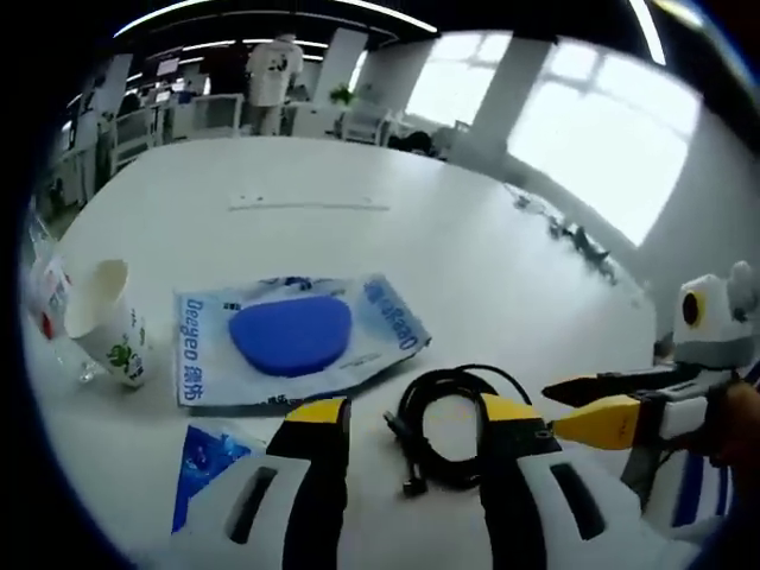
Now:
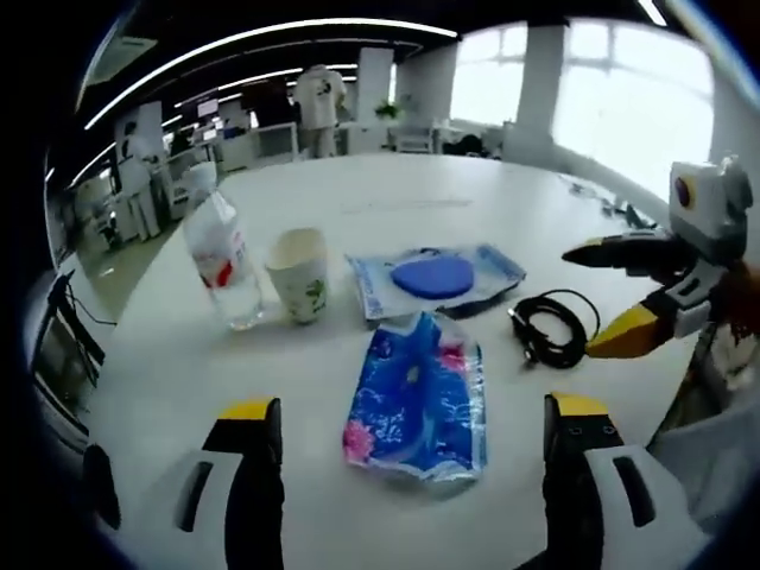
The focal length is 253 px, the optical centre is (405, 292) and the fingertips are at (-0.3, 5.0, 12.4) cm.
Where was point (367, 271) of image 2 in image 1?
[198, 318]
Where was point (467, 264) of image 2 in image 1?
[344, 312]
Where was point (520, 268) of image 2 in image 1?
[423, 328]
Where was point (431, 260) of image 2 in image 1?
[296, 301]
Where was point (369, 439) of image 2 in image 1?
out of view
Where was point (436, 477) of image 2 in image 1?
out of view
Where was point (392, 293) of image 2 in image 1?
[223, 361]
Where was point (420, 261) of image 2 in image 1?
[280, 302]
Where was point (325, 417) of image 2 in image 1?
out of view
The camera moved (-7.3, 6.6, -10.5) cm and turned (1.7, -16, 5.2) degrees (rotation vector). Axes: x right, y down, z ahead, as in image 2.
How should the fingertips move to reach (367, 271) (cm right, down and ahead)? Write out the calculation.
Same point in image 1: (198, 318)
Lens distortion: too large to triangulate
Depth by eye: about 30.0 cm
Right of the camera = (x - centre x) * depth / focal length = (367 - 405) * 30.0 / 253 = -4.5 cm
Down from the camera = (y - centre y) * depth / focal length = (271 - 292) * 30.0 / 253 = -2.5 cm
Offset = (right, down, depth) - fingertips = (-4.5, -2.5, 30.0) - (-0.3, 5.0, 12.4) = (-4.2, -7.5, 17.6) cm
Between the fingers? no
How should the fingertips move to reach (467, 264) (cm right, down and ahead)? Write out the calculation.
Same point in image 1: (344, 312)
Lens distortion: small
Corrected for the turn = (344, 312) rotated by (-1.7, 16, -5.2) degrees = (418, 321)
Disparity in y = 321 - 264 = 57 px
Pixels from centre = 321 - 292 = 29 px
Depth = (focal length * move down - pixels from centre * move ahead) / disparity = (253 * 6.6 - 29 * (-10.5)) / 57 = (1669.8 - (-304.5)) / 57 = 1974.3 / 57 = 34.6 cm
Right of the camera = (x - centre x) * depth / focal length = (467 - 405) * 34.6 / 253 = 8.5 cm
Down from the camera = (y - centre y) * depth / focal length = (264 - 292) * 34.6 / 253 = -3.8 cm
Offset = (right, down, depth) - fingertips = (8.5, -3.8, 34.6) - (-0.3, 5.0, 12.4) = (8.8, -8.8, 22.2) cm
Between the fingers? no
